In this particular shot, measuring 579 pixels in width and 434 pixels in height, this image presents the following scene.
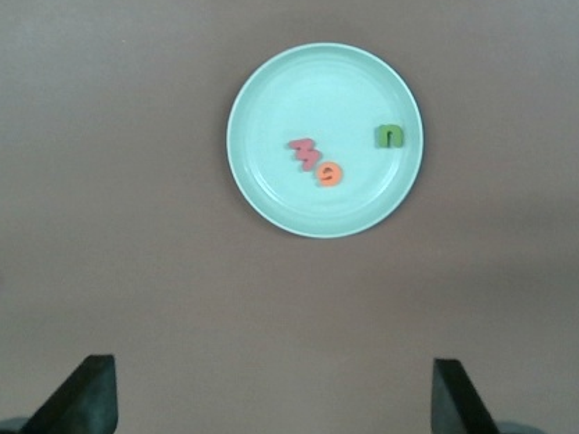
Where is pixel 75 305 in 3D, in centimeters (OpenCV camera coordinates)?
(-23.7, 9.8, 61.6)

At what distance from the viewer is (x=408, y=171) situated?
0.546 meters

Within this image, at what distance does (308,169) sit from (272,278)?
0.128 meters

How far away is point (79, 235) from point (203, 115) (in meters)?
0.190

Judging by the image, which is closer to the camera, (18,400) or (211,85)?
(211,85)

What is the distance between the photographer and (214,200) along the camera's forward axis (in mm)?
582

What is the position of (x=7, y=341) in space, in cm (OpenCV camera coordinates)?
(-31.7, 14.0, 63.0)

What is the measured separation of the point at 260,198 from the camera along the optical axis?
561 mm

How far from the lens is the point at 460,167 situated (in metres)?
0.562

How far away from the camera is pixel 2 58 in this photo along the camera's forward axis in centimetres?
55.5

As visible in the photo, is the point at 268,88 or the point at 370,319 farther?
the point at 370,319

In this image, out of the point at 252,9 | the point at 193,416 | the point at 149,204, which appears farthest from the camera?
the point at 193,416

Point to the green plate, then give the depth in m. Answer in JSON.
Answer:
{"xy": [282, 104], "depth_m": 0.549}

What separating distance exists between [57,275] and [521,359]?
1.733 feet

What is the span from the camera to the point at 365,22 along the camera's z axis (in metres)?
0.532

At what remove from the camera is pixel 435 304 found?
0.599 metres

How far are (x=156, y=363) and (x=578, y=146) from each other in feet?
1.717

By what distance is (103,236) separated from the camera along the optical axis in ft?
1.955
